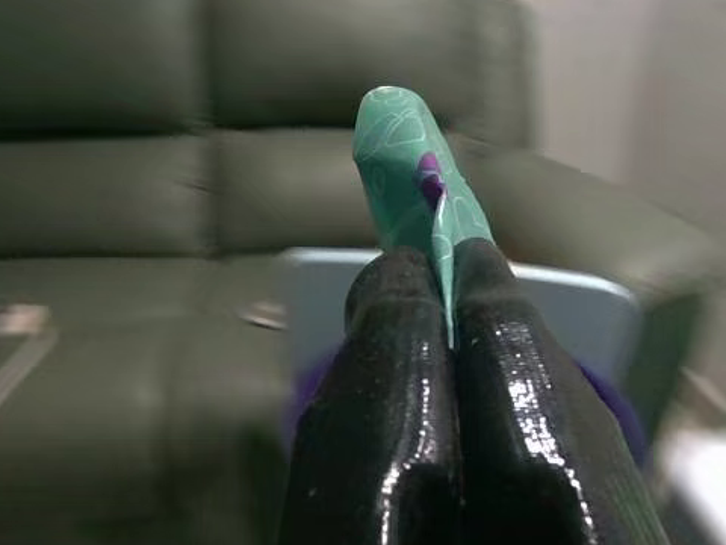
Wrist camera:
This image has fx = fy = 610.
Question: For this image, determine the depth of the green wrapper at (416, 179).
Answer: The green wrapper at (416, 179) sits 11.4 centimeters from the camera.

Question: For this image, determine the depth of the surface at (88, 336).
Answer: The surface at (88, 336) sits 90.2 centimeters from the camera.

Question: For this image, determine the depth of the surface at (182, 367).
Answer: The surface at (182, 367) sits 85.0 centimeters from the camera.

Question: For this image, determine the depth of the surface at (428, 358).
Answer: The surface at (428, 358) sits 6.5 centimeters from the camera.

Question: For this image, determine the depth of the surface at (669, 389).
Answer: The surface at (669, 389) sits 90.5 centimeters from the camera.

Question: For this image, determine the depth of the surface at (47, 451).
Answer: The surface at (47, 451) sits 79.5 centimeters from the camera.

